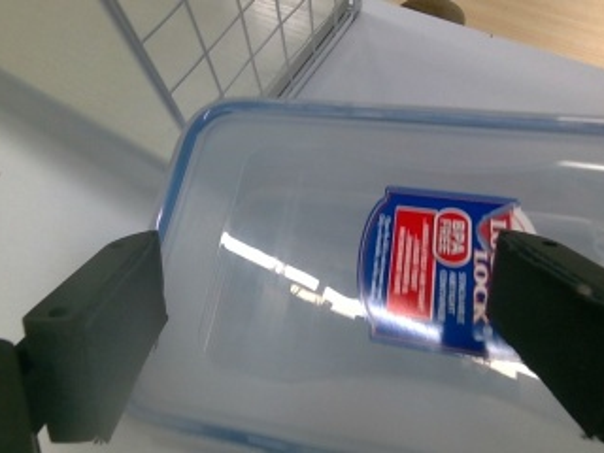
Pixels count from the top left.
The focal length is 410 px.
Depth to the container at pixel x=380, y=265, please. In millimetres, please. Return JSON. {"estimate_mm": 124}
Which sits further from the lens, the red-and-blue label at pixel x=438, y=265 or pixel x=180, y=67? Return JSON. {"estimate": "pixel x=180, y=67"}
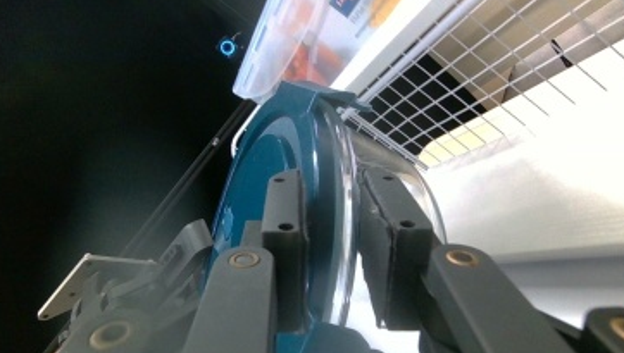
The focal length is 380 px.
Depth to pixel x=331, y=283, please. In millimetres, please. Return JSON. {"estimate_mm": 92}
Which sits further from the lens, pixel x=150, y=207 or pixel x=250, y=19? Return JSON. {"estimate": "pixel x=250, y=19"}
